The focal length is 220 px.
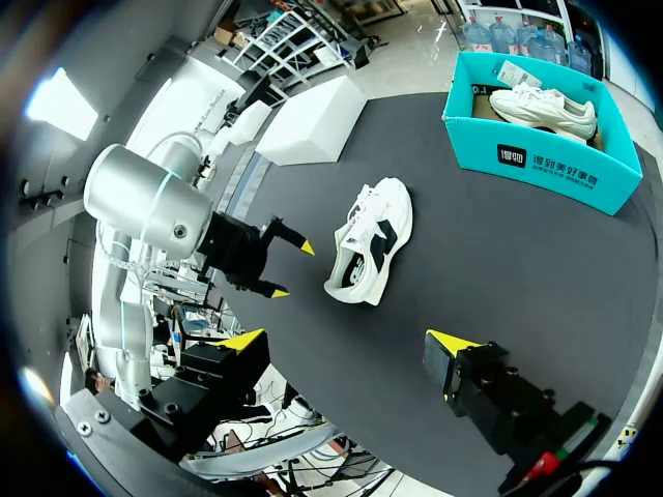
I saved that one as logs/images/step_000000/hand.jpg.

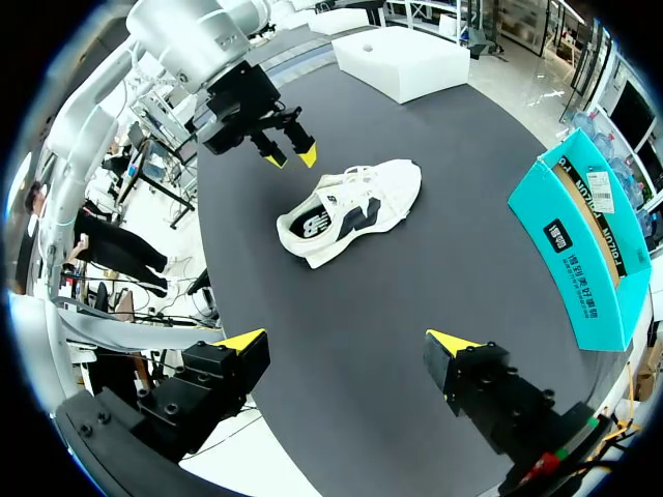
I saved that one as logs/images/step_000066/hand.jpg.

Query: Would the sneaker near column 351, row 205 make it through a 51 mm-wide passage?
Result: no
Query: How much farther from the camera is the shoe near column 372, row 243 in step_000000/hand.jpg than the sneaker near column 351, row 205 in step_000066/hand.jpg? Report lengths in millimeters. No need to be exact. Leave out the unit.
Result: 64
